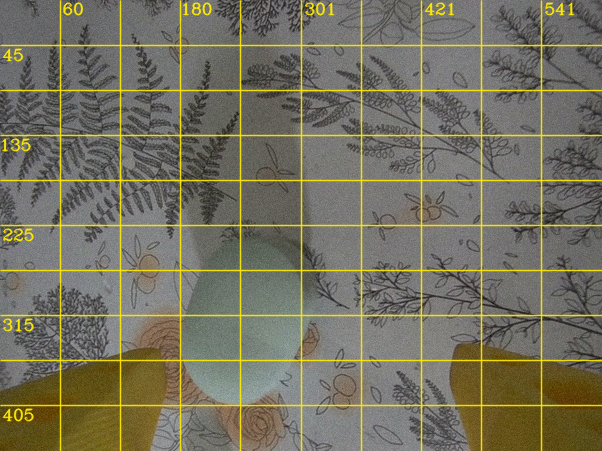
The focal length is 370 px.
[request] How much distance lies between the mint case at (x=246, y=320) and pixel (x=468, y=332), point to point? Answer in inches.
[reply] 3.1 in
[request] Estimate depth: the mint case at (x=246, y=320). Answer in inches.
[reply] 4.5 in
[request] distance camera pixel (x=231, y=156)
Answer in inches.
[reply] 6.1 in
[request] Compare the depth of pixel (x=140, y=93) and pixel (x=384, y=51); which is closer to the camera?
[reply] pixel (x=384, y=51)
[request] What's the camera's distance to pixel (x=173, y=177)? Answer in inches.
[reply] 6.4 in
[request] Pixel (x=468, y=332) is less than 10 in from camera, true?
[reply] yes
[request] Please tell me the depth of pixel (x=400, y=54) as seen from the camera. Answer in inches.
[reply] 5.5 in
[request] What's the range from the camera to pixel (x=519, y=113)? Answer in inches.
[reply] 5.0 in
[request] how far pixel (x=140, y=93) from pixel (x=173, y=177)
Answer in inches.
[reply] 1.7 in
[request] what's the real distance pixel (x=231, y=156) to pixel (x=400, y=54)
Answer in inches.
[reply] 3.1 in
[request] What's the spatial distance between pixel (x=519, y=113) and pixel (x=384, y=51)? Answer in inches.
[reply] 2.1 in
